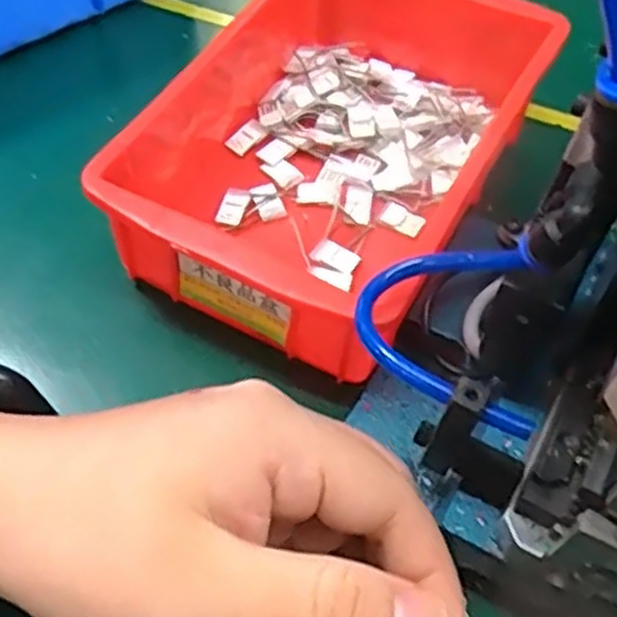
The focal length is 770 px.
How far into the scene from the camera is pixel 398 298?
26.8 cm

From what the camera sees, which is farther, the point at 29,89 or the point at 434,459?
the point at 29,89

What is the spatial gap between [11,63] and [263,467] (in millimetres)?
320

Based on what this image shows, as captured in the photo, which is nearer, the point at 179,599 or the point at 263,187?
the point at 179,599

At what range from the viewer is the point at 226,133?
0.38 meters

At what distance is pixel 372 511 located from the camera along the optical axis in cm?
19.8

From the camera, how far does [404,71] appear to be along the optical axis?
41.2 centimetres

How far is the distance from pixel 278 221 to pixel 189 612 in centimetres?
21.5

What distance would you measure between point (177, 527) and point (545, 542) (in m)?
0.12

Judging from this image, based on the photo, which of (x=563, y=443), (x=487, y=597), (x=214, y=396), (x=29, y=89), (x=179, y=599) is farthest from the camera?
(x=29, y=89)

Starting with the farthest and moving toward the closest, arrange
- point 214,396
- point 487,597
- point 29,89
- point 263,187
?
point 29,89 → point 263,187 → point 487,597 → point 214,396

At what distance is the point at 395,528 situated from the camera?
20.0 cm

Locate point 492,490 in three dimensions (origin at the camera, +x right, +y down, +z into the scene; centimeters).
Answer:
(6.1, 6.1, 25.8)

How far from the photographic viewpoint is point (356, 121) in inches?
14.95

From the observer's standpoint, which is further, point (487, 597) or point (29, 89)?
point (29, 89)

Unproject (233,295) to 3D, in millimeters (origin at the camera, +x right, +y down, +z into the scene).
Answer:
(-31, -5, 312)

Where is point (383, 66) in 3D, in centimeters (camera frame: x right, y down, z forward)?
(3.9, -12.7, 41.3)

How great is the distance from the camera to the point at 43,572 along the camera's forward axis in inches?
6.98

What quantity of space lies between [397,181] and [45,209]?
0.548 feet

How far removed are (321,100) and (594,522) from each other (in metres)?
0.26

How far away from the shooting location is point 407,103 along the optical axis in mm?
394

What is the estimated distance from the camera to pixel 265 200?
1.184 ft

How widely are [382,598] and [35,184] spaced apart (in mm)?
268
